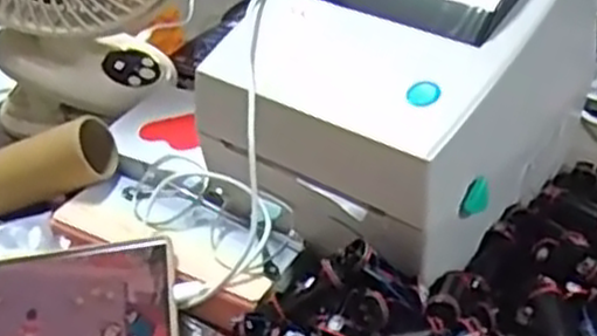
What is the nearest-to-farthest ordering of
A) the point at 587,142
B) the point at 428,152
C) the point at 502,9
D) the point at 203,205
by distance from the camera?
the point at 428,152, the point at 502,9, the point at 203,205, the point at 587,142

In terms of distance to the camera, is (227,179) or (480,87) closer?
(480,87)

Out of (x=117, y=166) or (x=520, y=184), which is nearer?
(x=520, y=184)

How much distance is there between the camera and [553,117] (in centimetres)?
53.9

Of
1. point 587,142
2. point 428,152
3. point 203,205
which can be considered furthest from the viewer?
point 587,142

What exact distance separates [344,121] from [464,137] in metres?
0.064

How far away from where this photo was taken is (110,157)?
22.64 inches

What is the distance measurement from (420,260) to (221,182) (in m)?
0.146

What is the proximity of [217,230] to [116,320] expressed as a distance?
0.084 m

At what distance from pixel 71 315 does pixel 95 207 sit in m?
0.097

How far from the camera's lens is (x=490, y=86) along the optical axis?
1.485 ft

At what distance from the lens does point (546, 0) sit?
1.583ft

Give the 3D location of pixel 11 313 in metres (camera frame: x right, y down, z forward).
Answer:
(-0.164, 0.083, 0.486)

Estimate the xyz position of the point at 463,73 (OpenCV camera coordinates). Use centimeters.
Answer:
(8.9, -5.1, 46.2)

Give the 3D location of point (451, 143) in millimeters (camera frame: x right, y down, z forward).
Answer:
(78, -13, 436)

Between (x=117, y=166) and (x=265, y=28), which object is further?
(x=117, y=166)

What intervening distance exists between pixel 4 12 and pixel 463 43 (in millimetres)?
343

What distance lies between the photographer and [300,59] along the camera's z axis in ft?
1.626

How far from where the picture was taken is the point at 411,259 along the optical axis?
460mm

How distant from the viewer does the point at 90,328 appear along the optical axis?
47.9 centimetres

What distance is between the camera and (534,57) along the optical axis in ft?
1.587

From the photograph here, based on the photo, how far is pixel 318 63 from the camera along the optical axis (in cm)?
49.1

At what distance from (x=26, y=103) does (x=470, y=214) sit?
394 mm
